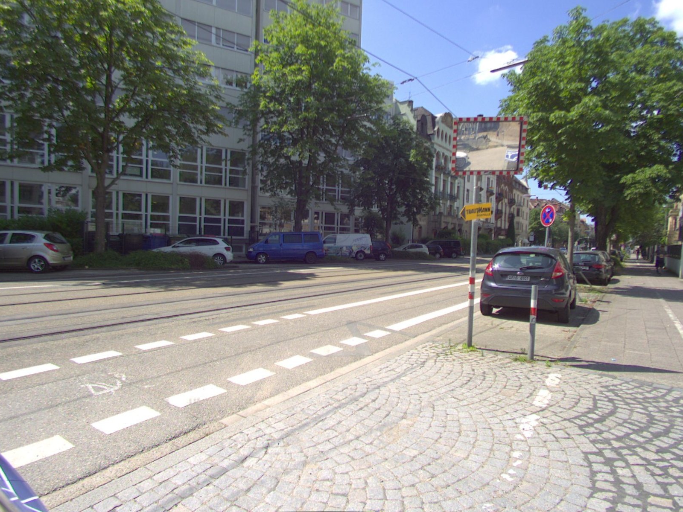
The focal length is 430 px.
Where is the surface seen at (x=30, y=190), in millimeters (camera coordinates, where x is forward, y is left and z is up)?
(27948, 20791, 4251)

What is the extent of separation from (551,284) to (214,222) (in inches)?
1077

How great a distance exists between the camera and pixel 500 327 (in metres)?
8.11

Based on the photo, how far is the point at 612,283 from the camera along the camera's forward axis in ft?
68.5

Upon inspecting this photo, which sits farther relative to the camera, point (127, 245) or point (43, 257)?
point (127, 245)

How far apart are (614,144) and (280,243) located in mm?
17052

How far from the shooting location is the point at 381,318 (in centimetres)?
851

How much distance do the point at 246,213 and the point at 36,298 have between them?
24.0 meters

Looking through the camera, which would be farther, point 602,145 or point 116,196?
point 116,196

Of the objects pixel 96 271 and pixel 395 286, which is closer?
pixel 395 286

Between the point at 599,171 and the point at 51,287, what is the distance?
1816 cm

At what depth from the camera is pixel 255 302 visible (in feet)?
32.9

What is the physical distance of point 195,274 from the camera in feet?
58.4

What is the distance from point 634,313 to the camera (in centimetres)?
1010

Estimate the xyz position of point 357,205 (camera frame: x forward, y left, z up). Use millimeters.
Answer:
(39436, -1431, 4552)

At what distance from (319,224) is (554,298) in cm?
3502

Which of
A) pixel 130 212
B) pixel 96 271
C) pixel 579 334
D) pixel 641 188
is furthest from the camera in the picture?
pixel 130 212

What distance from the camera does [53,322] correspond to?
22.6 ft

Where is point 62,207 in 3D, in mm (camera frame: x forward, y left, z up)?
(29923, 19946, 3395)

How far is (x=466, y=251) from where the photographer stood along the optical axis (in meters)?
56.3

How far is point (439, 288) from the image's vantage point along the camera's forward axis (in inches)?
595

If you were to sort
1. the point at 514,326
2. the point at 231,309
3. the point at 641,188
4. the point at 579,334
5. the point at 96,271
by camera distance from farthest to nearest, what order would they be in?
the point at 641,188
the point at 96,271
the point at 231,309
the point at 514,326
the point at 579,334

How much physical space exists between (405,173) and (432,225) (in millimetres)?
26720
